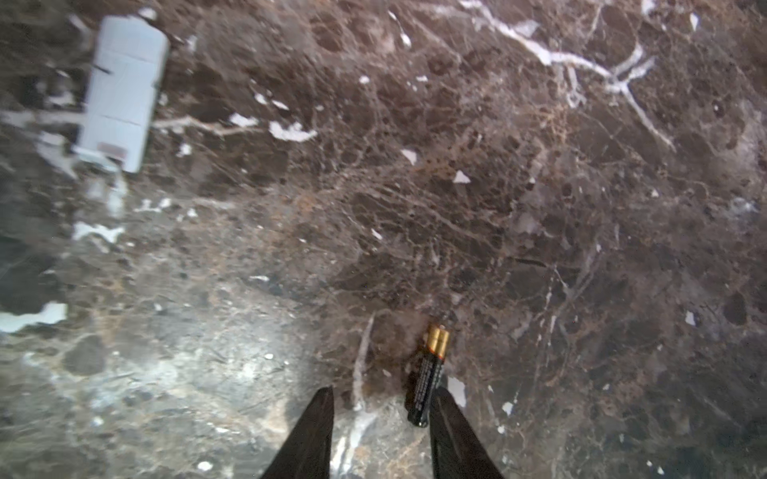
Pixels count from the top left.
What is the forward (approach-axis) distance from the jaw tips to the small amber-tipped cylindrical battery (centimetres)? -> 2.7
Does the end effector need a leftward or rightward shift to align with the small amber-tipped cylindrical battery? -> right
